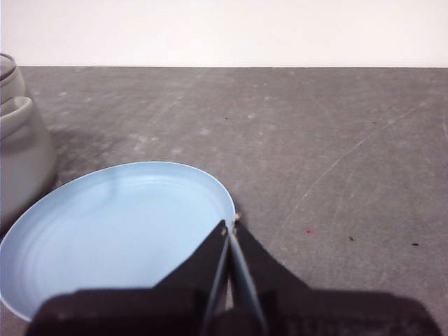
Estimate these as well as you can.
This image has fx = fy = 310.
How far forward until the jaws are level with the blue plate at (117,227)?
A. 213 mm
B. 106 mm
C. 150 mm

C

Would you say the end effector should go up or down, in its camera view, to point directly at the lid at (7,61)?
A. up
B. down

A

Going 400 mm along the direction the fingers point: short of the lid at (7,61) still?
A. No
B. Yes

A

lateral delta fingertips to the lid at (7,61)
A. right: 228 mm
B. left: 228 mm

B

lateral delta fingertips to the blue plate
A. right: 109 mm
B. left: 109 mm

B

